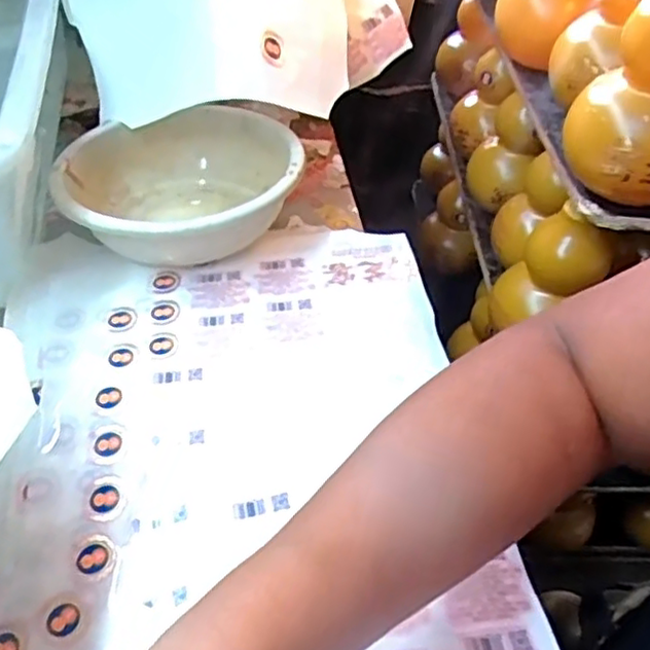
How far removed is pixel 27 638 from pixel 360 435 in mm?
216

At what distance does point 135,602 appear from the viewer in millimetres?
367

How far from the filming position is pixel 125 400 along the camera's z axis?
44.7 cm

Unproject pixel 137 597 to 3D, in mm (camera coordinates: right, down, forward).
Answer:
(-101, 146, 369)

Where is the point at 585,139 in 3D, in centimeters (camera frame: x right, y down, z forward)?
(17.9, -12.8, 46.9)

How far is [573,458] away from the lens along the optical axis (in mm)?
285

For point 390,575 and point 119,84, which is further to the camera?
point 119,84

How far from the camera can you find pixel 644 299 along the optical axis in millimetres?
265

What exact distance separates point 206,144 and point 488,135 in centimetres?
36.4

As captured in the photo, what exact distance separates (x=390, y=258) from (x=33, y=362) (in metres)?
0.275

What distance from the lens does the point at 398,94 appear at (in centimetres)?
145.9

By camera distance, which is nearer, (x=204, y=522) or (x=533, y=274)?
(x=204, y=522)

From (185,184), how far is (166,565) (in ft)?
1.161

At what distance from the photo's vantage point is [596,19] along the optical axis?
1.735 feet

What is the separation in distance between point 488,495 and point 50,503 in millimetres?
266

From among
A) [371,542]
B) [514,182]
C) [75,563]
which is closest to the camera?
[371,542]

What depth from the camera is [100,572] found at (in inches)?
14.83

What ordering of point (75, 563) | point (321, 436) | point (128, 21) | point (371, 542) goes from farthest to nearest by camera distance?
1. point (128, 21)
2. point (321, 436)
3. point (75, 563)
4. point (371, 542)

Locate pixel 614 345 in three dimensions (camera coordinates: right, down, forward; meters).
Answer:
(0.114, 0.008, 0.270)

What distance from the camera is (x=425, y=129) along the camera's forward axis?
134.0cm

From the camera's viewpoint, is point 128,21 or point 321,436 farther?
point 128,21

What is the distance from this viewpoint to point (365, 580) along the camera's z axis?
23.3 centimetres

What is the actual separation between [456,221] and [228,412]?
592mm
